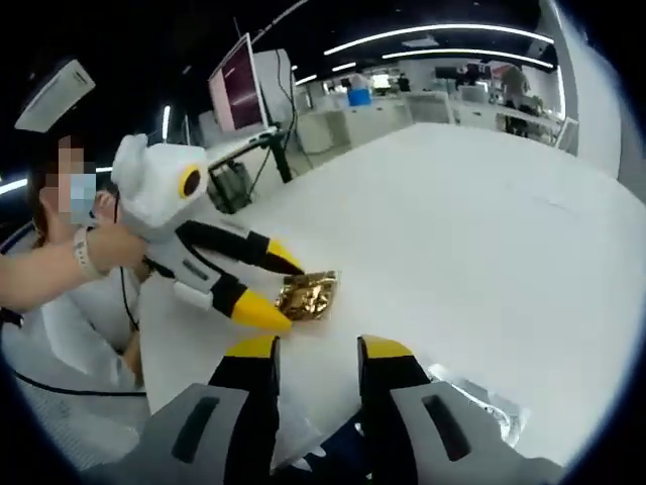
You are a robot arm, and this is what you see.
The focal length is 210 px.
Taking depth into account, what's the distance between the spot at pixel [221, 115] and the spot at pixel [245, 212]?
Approximately 393 millimeters.

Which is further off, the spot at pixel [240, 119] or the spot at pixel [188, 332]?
The spot at pixel [240, 119].

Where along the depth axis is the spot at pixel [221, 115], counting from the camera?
Approximately 539 millimeters.

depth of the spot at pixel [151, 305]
Approximately 261 millimeters.

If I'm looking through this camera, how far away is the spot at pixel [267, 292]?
Approximately 227 millimeters.

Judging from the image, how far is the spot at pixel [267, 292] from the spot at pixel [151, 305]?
Approximately 226 millimeters.

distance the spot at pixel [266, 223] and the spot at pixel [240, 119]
Approximately 327 millimeters.

